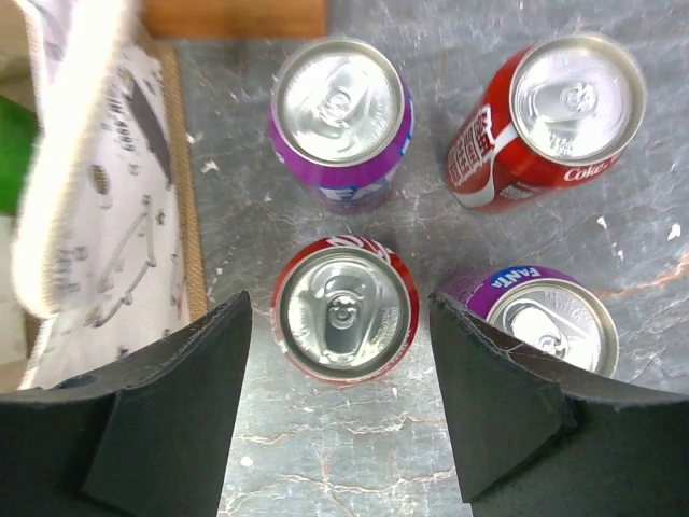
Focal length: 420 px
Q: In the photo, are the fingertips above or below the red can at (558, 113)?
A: Below
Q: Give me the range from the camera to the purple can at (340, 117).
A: 172mm
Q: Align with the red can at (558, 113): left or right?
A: Right
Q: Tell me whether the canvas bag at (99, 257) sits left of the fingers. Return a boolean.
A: True
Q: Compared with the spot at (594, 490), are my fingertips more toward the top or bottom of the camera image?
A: Top
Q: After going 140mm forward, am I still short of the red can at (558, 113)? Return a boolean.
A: False
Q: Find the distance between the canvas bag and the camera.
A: 165mm
